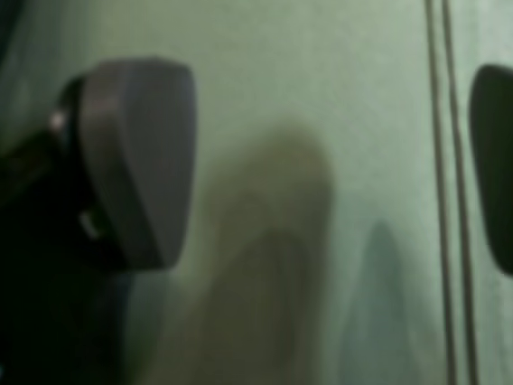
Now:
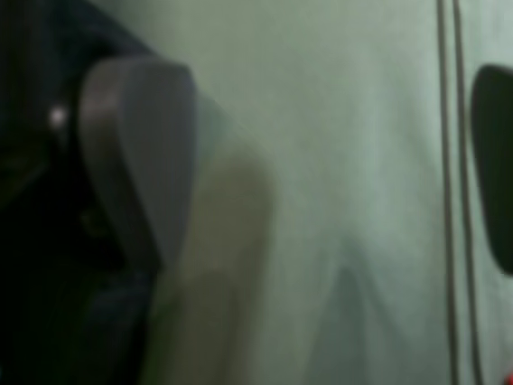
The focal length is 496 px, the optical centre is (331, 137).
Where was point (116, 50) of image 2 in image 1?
hidden
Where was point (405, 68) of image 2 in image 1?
[393, 217]
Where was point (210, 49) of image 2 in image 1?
hidden
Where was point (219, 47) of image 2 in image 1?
hidden
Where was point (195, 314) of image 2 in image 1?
out of view
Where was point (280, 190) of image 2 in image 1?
out of view
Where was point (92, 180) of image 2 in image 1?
on the gripper
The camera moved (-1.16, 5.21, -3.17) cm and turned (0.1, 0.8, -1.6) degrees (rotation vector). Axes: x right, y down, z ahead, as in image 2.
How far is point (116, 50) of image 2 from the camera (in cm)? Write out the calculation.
In image 1: hidden, so can't triangulate
Estimated depth ≈ 16.2 cm
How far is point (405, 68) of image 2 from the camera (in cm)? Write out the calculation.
In image 1: (393, 217)
Lens distortion: small
With the camera's turn undone = (393, 217) rotated by (-0.1, -0.8, 1.6) degrees = (384, 219)
Disparity in y = 219 − 68 = 151 px
Pixels from centre = 219 − 137 = 82 px
Depth = (focal length × move down − pixels from centre × move ahead) / disparity = (496 × 5.21 − 82 × (-3.17)) / 151 = (2584.16 − (-259.94)) / 151 = 2844.1 / 151 = 18.8 cm
